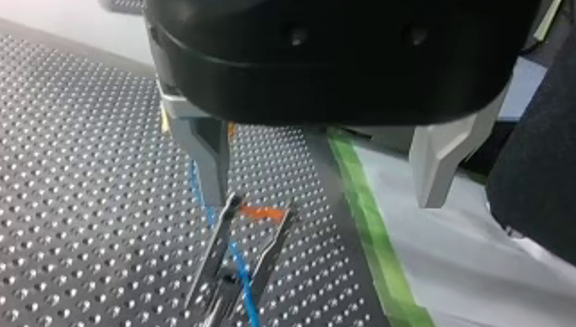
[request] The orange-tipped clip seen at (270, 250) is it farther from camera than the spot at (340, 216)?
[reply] no
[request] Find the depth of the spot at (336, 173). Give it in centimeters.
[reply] It's about 73 cm away.
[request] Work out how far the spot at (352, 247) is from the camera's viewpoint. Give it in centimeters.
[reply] About 57 cm from the camera.
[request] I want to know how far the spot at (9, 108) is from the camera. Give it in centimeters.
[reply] I'd estimate 56 cm.
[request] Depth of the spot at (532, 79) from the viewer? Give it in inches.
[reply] About 44 in from the camera.
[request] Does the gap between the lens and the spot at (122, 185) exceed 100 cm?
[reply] no
